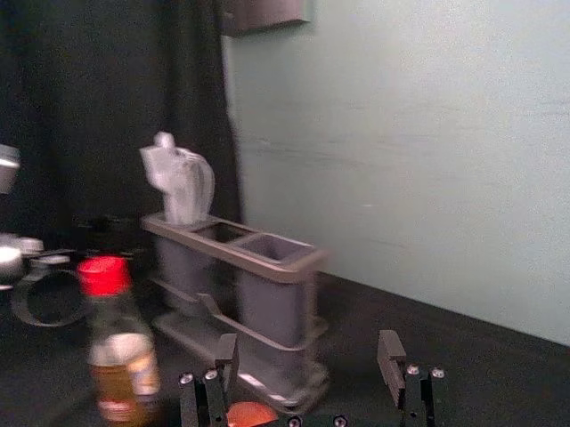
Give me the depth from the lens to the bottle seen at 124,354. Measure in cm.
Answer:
Approximately 30 cm.
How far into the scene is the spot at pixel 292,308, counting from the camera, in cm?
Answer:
Approximately 32 cm.
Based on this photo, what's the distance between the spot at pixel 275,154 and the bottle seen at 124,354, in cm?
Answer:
Approximately 77 cm.
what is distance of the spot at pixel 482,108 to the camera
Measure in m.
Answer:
Approximately 0.68 m.
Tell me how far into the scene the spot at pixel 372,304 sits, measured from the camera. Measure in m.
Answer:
Approximately 0.53 m.
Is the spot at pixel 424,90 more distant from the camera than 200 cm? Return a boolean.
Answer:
False
